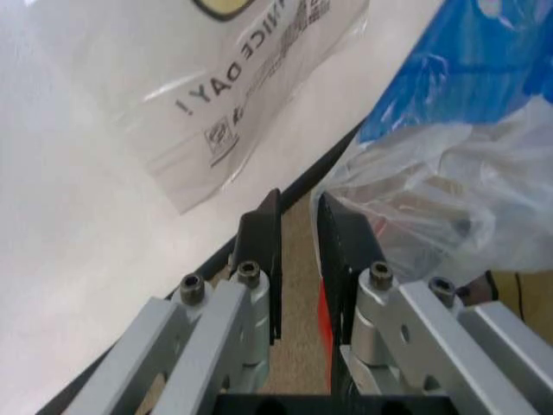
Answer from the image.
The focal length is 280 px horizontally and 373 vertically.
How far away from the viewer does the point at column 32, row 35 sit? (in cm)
Its depth is about 17.9 centimetres.
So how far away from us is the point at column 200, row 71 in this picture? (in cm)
Depth: 21.8 centimetres.
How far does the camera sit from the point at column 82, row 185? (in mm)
I'd say 269 millimetres.
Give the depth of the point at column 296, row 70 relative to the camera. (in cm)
Somewhere near 34.0 centimetres.
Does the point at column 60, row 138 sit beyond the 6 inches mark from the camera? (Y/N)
Y
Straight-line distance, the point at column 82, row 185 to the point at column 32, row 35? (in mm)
Straight line: 115 millimetres.
